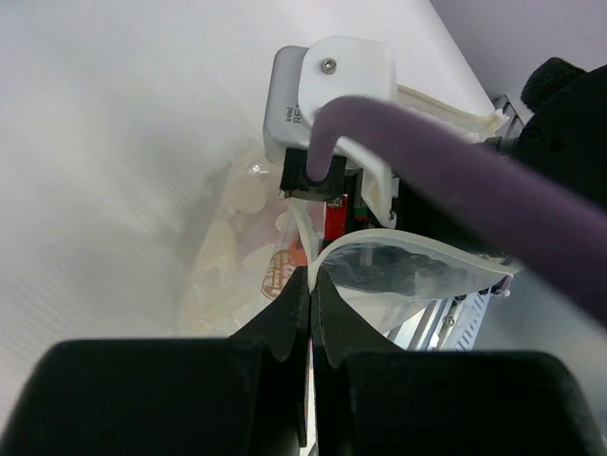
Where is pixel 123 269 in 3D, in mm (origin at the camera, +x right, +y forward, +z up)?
(-123, 246, -27)

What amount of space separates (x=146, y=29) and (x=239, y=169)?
0.426 feet

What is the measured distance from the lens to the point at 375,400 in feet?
0.10

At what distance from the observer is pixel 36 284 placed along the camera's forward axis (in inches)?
8.54

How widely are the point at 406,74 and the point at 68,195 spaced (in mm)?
419

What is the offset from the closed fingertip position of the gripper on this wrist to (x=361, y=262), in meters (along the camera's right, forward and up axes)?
(0.024, 0.022, 0.003)

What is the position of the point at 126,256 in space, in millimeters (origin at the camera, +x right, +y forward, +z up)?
(-123, 248, -18)

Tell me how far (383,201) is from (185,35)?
0.826 ft

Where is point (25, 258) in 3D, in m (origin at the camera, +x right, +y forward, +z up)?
(-0.167, 0.216, -0.018)

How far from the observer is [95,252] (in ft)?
0.78

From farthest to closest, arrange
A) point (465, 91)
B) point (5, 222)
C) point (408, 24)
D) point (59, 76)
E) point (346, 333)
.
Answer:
point (465, 91)
point (408, 24)
point (59, 76)
point (5, 222)
point (346, 333)

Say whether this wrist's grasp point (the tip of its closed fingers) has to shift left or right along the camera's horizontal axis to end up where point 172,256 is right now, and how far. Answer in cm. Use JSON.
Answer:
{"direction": "left", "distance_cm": 9.9}

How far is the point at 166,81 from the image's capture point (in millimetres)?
290

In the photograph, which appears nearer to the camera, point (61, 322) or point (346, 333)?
point (346, 333)

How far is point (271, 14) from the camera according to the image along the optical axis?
0.37 metres

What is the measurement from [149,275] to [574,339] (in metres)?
0.67

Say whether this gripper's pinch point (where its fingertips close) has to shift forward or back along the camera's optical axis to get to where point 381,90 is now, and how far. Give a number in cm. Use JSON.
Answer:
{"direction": "back", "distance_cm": 2.5}

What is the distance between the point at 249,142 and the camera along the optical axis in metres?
0.32

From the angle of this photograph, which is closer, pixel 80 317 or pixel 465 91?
pixel 80 317

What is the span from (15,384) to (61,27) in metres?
0.23

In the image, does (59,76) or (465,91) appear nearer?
(59,76)

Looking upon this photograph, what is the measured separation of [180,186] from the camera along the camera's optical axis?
279mm

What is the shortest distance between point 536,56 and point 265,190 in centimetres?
54.2

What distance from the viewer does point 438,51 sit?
0.55 metres

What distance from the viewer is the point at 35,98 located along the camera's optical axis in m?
0.24

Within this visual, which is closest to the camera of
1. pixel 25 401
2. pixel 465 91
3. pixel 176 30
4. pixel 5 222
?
pixel 25 401

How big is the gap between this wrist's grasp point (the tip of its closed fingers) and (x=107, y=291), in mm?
159
